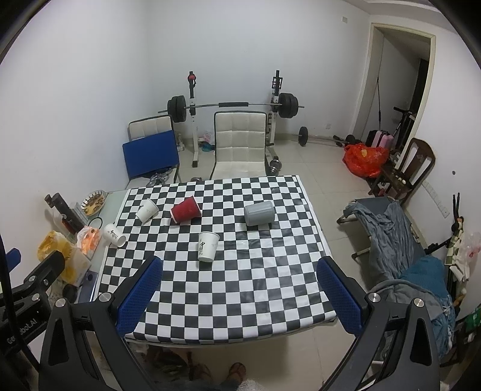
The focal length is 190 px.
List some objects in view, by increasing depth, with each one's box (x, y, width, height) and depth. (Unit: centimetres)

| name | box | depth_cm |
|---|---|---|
| white paper cup | [198, 232, 21, 31] | 60.8 |
| white paper cup | [103, 223, 24, 25] | 61.2 |
| gray cup | [244, 201, 31, 25] | 68.3 |
| red cup | [170, 196, 31, 27] | 69.8 |
| white paper cup | [136, 199, 23, 24] | 71.2 |
| white chair | [126, 115, 55, 74] | 133.4 |
| blue board | [123, 130, 56, 50] | 135.1 |
| white chair | [210, 111, 57, 68] | 141.0 |
| barbell | [158, 93, 147, 30] | 189.3 |
| red plastic bag | [343, 143, 46, 35] | 196.9 |
| pink suitcase | [372, 131, 22, 18] | 201.0 |

